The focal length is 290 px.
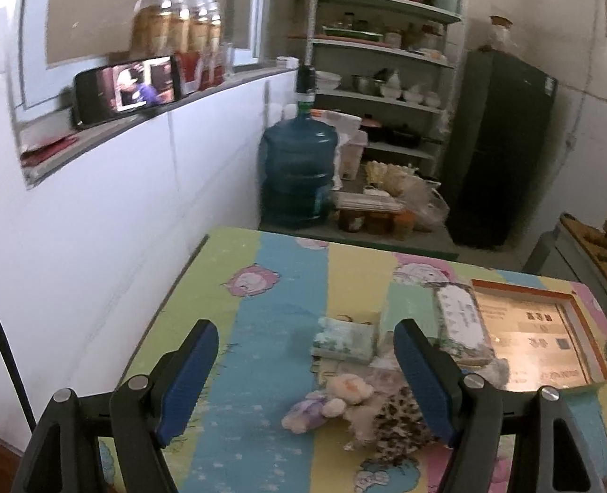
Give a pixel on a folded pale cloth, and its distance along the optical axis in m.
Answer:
(344, 337), 0.349 m

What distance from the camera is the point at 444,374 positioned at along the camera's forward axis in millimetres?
77

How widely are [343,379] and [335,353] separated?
5.7 cm

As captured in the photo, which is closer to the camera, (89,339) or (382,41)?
(89,339)

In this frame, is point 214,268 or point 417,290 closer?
point 417,290

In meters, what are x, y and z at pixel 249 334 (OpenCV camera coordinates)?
(-0.074, 0.121, 0.378)

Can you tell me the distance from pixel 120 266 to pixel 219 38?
449mm

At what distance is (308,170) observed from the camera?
99.8cm

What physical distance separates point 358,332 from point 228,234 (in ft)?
1.073

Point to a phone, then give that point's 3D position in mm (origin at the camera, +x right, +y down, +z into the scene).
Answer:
(129, 88), at (-210, -190, 263)

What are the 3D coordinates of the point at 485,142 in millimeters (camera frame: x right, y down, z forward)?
(1194, -687, 1537)

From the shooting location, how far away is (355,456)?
0.819 ft

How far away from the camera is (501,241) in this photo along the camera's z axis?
76.22 inches

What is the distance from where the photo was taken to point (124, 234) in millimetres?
313

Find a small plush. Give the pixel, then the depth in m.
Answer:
[343, 393], 0.273 m

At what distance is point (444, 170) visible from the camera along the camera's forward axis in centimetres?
205.3

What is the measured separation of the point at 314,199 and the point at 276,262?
0.604 metres

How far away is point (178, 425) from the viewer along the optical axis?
7.0 cm

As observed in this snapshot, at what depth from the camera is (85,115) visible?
0.231 metres

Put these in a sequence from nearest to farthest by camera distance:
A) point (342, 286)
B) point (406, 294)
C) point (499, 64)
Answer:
point (406, 294) < point (342, 286) < point (499, 64)
